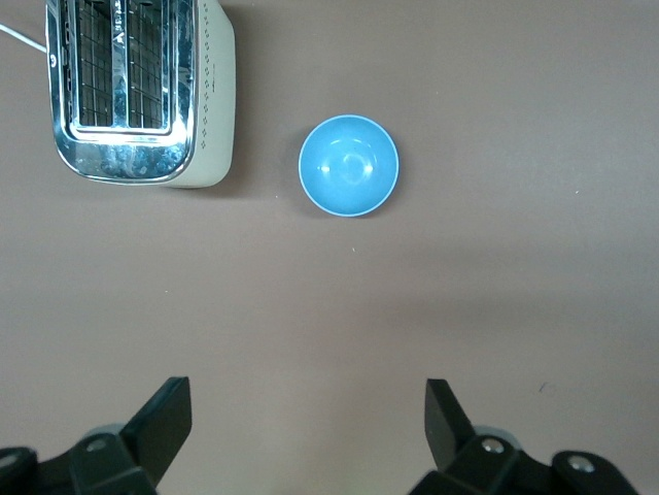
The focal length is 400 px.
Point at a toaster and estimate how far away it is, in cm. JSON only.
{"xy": [142, 69], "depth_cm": 43.3}
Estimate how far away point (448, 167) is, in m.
0.587
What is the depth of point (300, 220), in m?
0.602
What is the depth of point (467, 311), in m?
0.613
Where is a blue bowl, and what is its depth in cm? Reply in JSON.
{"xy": [348, 155], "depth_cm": 57.2}
